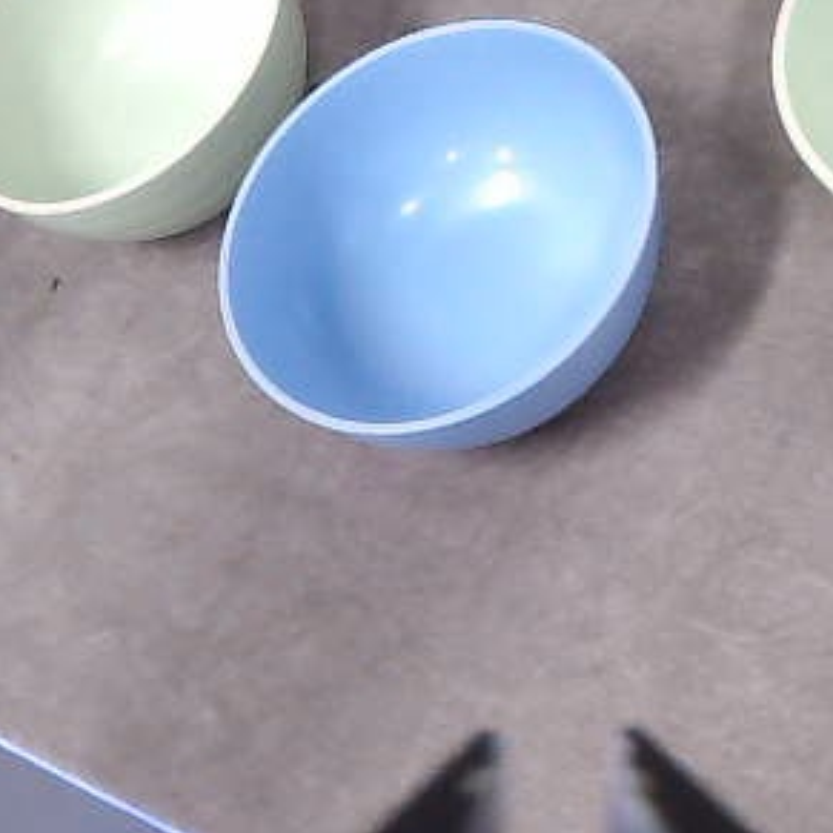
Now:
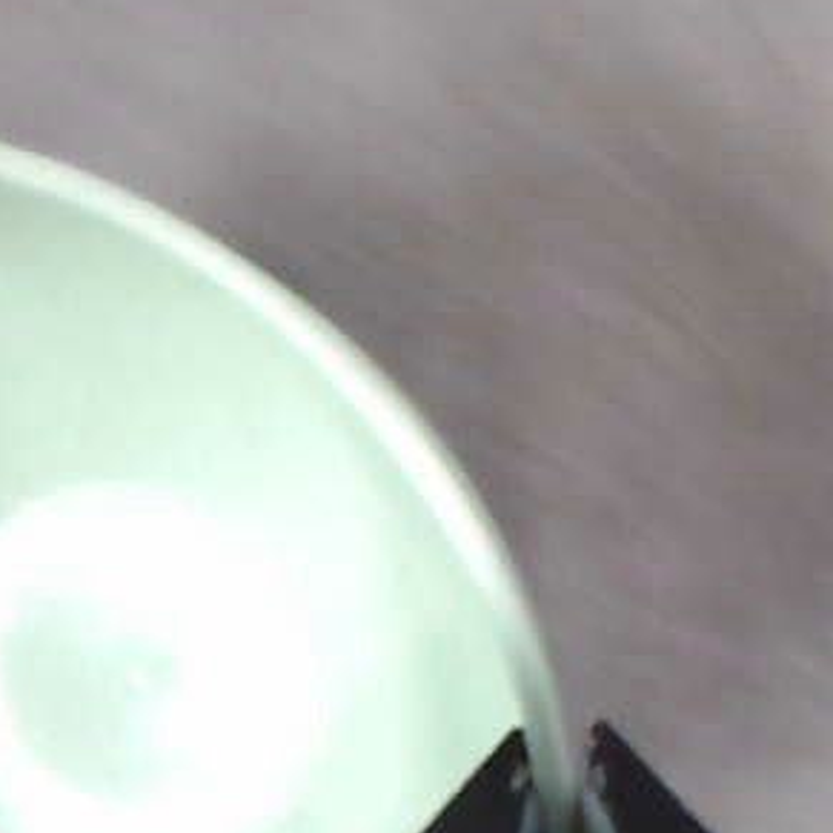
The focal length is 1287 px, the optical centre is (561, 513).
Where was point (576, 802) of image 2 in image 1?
on the gripper
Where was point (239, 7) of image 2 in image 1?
out of view
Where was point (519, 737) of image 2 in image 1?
on the gripper
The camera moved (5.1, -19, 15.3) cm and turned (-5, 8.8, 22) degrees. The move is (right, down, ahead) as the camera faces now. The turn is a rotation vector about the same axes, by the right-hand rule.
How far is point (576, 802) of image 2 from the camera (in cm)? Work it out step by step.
Match in image 1: it moves with the camera, so can't triangulate
Depth by eye ~ 11.4 cm
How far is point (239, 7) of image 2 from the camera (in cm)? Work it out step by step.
Match in image 1: out of view, so can't triangulate
Depth by eye ~ 24.7 cm
